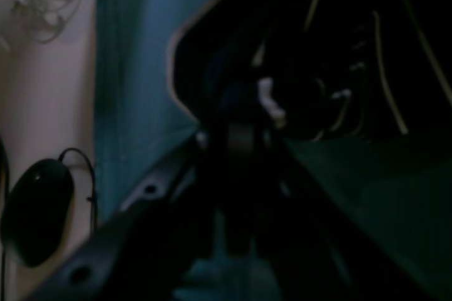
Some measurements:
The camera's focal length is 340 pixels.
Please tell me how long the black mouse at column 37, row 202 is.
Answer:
4.1 in.
